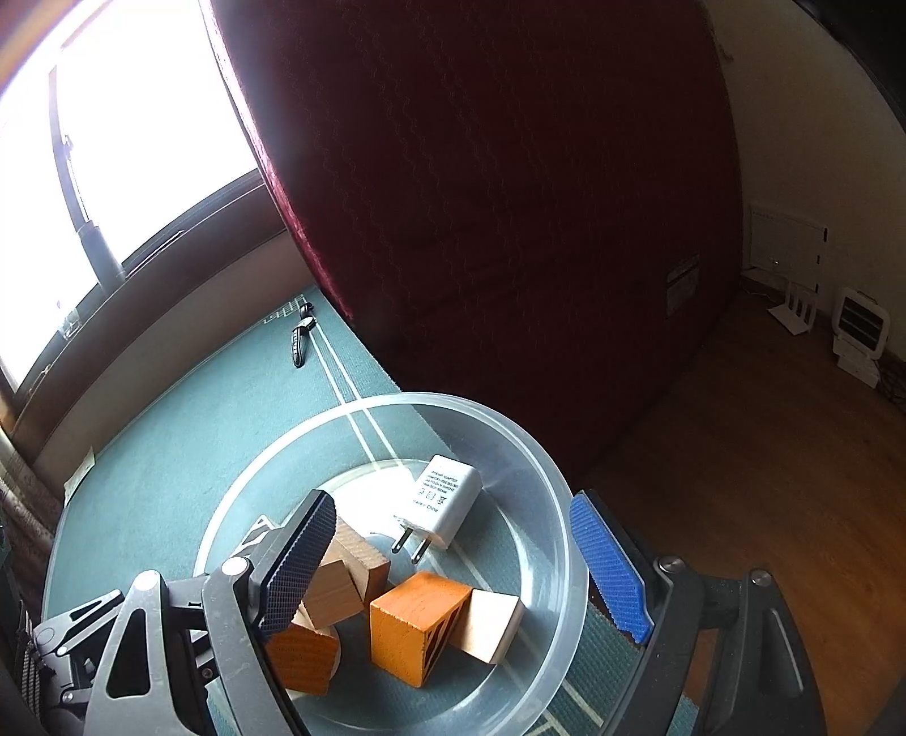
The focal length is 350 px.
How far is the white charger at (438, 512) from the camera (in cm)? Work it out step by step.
Real size ≈ 3.1 cm
Edges: (406, 494), (460, 525)
Size in pixels = √((460 - 406)² + (525 - 494)²) = 62 px
Distance = focal length · real size / size in pixels = 350 · 3.1 / 62 = 17.5 cm
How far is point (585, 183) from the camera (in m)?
0.523
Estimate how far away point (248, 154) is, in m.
0.538
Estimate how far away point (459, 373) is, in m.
0.558
